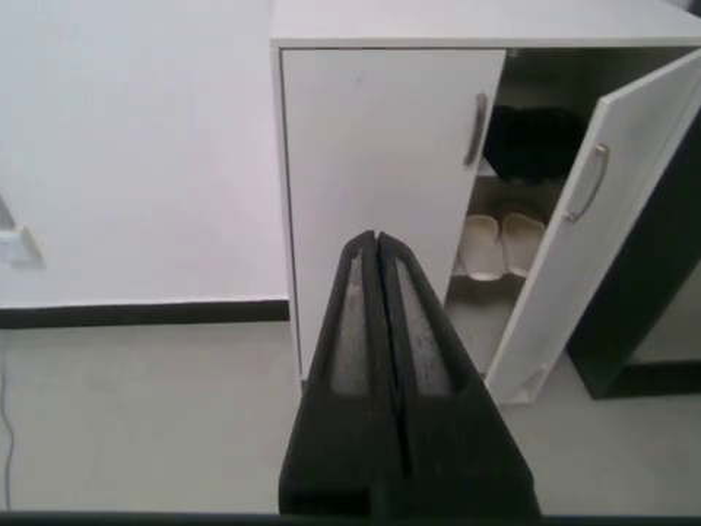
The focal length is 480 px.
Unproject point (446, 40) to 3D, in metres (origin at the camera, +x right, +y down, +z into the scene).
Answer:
(0.099, -0.232, 0.506)

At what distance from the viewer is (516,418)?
3.498ft

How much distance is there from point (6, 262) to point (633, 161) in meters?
1.182

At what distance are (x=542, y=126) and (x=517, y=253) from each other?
0.229m

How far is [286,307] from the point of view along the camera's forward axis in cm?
119.4

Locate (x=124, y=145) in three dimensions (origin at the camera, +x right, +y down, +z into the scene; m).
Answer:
(-0.410, -0.213, 0.862)

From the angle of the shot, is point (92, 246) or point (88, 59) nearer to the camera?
point (88, 59)

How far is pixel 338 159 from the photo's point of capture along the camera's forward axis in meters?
0.591

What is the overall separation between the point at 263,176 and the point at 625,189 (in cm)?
61.0

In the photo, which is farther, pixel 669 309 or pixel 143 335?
pixel 143 335

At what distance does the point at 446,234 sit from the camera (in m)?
0.708

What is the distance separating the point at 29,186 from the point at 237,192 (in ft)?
1.286

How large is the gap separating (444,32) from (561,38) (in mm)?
126

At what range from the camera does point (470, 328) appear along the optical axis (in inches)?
41.30

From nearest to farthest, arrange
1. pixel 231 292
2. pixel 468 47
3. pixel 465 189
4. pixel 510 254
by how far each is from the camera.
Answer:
1. pixel 468 47
2. pixel 465 189
3. pixel 510 254
4. pixel 231 292

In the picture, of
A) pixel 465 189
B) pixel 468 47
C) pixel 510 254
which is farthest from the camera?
pixel 510 254

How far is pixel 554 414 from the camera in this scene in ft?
3.558

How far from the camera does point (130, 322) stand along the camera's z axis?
1.170 metres

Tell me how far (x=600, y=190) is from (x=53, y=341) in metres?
1.199

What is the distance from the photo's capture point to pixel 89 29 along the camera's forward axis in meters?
0.730

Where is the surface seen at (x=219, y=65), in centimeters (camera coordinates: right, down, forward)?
(-21.4, -32.3, 78.1)

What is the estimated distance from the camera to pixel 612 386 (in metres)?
1.092
